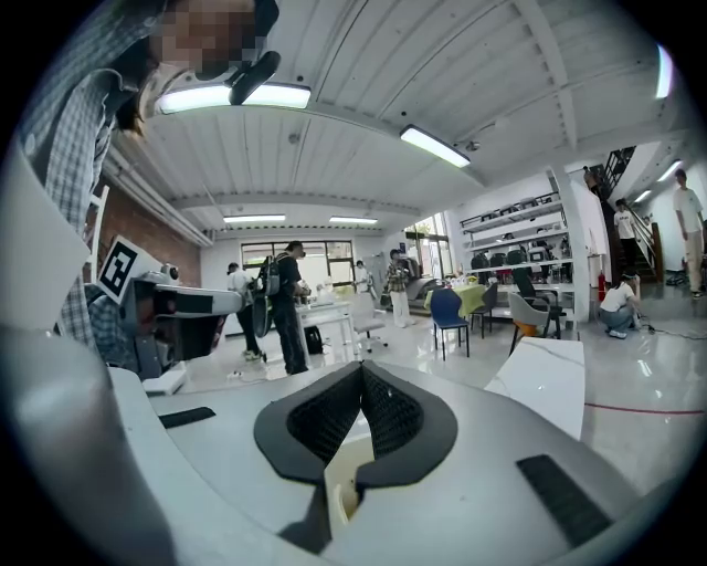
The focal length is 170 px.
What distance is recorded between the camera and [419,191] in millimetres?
3176

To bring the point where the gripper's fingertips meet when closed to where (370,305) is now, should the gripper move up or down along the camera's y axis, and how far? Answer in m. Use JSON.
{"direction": "down", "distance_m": 0.333}

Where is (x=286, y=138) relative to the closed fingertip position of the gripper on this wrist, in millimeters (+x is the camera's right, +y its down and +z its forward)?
(-898, -1790, 1435)

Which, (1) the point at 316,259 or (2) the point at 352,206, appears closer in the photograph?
(2) the point at 352,206

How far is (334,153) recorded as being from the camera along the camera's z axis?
1.948 metres

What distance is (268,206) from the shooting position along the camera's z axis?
308.4 cm

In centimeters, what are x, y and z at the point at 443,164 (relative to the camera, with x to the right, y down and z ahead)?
(133.4, -194.1, 223.4)

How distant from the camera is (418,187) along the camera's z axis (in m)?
2.996

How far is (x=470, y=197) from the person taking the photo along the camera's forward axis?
9.948 ft

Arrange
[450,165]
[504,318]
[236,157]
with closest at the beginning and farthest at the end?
[236,157]
[450,165]
[504,318]

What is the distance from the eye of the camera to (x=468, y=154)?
6.549 ft

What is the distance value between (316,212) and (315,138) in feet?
7.527

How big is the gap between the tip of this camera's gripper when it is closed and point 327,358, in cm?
245.9

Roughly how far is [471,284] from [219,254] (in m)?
5.884

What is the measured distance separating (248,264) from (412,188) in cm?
459.3

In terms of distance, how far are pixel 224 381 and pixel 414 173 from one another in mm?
4225

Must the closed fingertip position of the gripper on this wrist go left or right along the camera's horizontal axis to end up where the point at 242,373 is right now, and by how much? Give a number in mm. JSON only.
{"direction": "left", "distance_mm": 1624}

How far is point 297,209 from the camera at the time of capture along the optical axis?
351.1cm

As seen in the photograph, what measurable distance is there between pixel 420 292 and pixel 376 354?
132.03 inches

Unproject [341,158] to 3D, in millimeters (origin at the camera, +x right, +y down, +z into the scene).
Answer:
(-288, -1795, 2082)

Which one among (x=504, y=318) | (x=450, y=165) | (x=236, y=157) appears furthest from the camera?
(x=504, y=318)

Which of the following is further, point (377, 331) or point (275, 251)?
point (275, 251)

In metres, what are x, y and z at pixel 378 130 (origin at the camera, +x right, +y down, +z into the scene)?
(0.180, -1.657, 1.447)

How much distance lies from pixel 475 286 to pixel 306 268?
4.174 m

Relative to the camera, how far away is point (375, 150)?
196.9cm

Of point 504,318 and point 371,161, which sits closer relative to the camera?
point 371,161

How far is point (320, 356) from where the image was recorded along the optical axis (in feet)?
7.775
